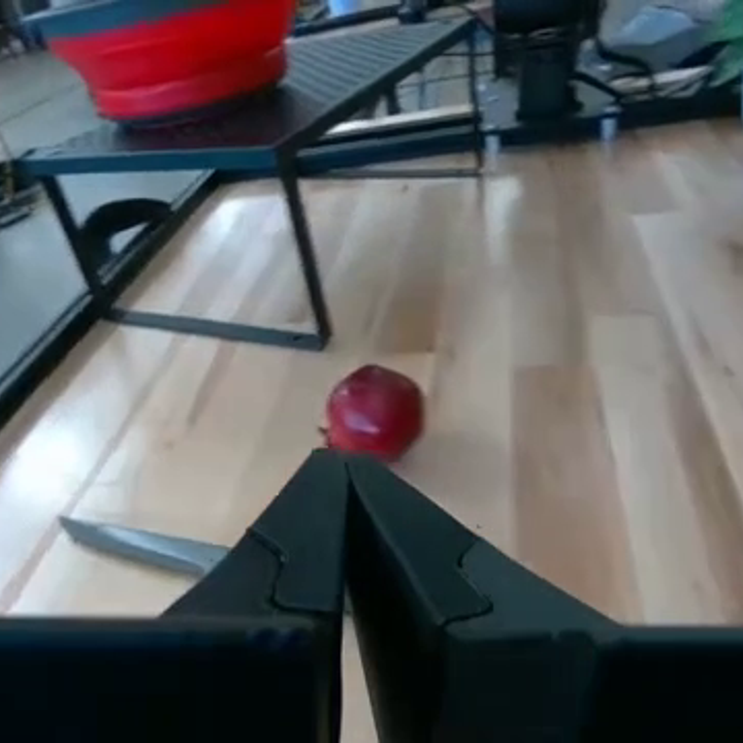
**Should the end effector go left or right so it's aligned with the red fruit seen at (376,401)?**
Right.

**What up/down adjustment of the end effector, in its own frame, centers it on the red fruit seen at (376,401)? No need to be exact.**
63 mm down.

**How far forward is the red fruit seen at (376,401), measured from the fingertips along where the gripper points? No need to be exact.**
196 mm.

